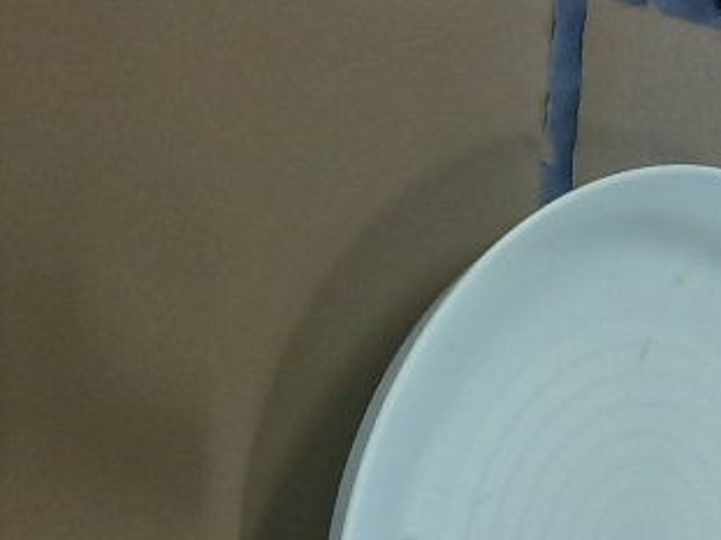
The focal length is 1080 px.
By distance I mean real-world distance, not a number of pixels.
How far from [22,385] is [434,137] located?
10.0cm

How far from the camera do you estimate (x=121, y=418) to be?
0.201 m

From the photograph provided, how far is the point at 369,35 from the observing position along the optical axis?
0.226 meters

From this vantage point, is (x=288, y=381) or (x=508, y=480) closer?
(x=288, y=381)

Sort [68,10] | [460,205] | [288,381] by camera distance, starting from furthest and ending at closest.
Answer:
1. [460,205]
2. [288,381]
3. [68,10]

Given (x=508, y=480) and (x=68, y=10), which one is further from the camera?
(x=508, y=480)

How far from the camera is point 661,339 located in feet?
0.867

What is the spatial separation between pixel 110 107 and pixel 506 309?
0.095 metres

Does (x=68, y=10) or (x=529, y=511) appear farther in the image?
(x=529, y=511)

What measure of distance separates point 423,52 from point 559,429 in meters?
0.092

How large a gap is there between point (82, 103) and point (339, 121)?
5.3 cm

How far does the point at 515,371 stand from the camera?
0.794 feet

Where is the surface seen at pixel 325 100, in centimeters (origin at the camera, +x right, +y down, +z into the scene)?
(-0.7, -3.5, 22.1)

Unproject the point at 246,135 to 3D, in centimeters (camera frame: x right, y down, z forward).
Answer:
(-2.2, -2.7, 21.3)

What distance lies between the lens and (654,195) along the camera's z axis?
246 mm

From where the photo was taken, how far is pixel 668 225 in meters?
0.257

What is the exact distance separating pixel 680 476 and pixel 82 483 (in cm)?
14.9

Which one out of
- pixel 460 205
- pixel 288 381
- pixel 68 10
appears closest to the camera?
pixel 68 10

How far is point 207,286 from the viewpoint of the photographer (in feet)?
0.685

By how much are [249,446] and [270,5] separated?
88mm

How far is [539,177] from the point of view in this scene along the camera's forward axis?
0.816ft

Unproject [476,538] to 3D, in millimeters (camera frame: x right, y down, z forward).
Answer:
(25, 59, 237)

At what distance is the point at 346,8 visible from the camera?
223 millimetres
